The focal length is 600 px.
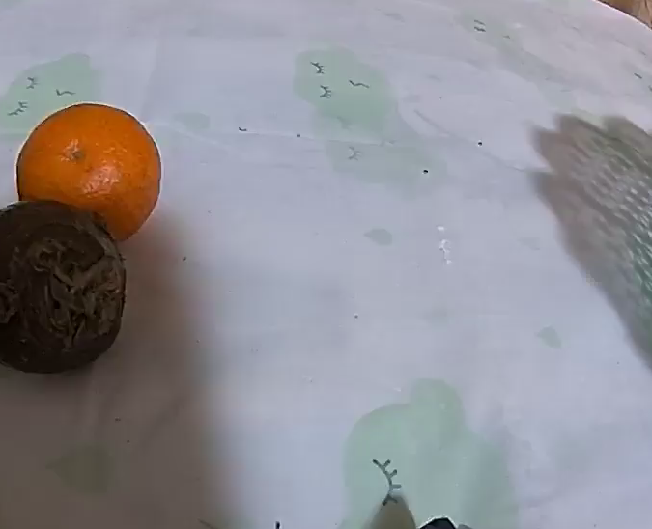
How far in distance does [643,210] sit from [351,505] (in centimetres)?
19.6

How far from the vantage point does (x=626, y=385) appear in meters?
0.160

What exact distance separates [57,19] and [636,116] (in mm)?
325

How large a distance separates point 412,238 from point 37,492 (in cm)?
12.8

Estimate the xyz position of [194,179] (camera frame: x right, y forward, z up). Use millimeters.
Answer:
(-41, 185, 28)

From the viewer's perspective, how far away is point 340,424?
0.429 feet

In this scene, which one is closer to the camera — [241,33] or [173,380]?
[173,380]

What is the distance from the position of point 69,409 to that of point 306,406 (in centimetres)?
5.4

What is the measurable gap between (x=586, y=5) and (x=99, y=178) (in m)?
0.489

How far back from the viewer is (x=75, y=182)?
13.5 cm

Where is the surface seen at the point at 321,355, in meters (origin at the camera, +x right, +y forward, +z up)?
(-0.001, 0.143, -0.022)

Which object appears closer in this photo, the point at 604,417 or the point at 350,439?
the point at 350,439

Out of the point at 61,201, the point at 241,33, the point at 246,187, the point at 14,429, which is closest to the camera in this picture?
the point at 14,429

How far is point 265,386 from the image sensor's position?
0.439 feet

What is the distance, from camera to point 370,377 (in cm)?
14.1

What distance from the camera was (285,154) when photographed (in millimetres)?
203

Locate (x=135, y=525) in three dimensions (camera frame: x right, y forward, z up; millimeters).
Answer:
(-36, 104, -51)

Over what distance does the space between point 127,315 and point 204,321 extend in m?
0.019

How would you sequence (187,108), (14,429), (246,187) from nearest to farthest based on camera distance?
(14,429), (246,187), (187,108)

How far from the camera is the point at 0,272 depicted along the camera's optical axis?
108 millimetres

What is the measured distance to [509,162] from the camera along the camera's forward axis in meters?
0.231

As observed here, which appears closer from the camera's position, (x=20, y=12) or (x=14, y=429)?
(x=14, y=429)

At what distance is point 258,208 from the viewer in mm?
179
